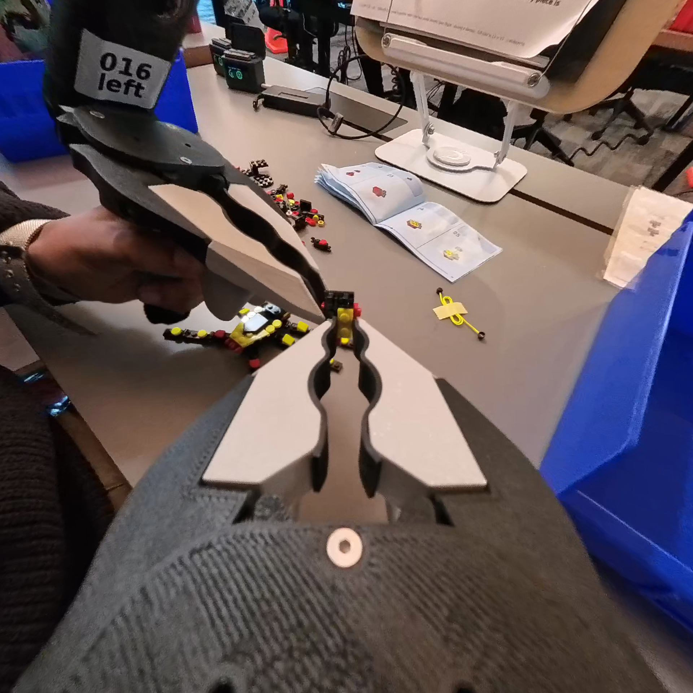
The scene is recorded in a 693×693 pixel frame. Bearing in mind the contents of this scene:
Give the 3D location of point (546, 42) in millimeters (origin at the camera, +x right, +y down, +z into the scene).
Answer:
(205, -312, 298)

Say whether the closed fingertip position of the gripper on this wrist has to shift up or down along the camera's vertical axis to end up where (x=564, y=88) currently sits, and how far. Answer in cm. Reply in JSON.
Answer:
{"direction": "up", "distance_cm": 25.9}

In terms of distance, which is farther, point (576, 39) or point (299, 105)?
point (299, 105)

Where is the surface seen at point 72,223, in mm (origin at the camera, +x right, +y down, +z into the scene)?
(-166, -74, 176)

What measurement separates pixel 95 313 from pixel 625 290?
1.731ft

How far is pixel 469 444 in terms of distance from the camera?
72 mm

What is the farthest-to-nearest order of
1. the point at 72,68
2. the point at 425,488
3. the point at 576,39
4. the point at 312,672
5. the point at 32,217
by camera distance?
1. the point at 576,39
2. the point at 32,217
3. the point at 72,68
4. the point at 425,488
5. the point at 312,672

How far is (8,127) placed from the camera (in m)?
0.381

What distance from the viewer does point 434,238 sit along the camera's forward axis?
369 mm

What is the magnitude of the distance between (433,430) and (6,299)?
30.0cm

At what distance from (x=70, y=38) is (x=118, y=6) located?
28mm

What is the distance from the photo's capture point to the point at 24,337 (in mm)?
265

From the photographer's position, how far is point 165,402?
23.2 cm

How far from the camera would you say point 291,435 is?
0.074 m

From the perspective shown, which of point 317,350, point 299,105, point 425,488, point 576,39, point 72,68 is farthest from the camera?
point 299,105

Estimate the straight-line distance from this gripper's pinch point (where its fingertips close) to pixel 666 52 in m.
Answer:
1.782

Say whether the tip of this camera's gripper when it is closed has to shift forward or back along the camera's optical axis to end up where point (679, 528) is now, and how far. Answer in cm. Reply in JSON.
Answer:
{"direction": "forward", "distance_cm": 4.9}

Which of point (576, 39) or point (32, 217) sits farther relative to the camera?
point (576, 39)

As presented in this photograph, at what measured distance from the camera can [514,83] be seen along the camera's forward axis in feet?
1.037

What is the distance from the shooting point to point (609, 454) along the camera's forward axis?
137 mm

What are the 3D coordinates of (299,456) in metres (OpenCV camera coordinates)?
(-0.011, 0.026, 0.069)

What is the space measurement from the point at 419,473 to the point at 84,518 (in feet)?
0.774

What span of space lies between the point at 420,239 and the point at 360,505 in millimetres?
305

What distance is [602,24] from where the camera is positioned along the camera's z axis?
0.278 m

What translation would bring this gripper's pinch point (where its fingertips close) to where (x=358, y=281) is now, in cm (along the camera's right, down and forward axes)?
(1.3, -5.8, 17.1)

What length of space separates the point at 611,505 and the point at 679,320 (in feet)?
0.751

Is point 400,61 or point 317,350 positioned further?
point 400,61
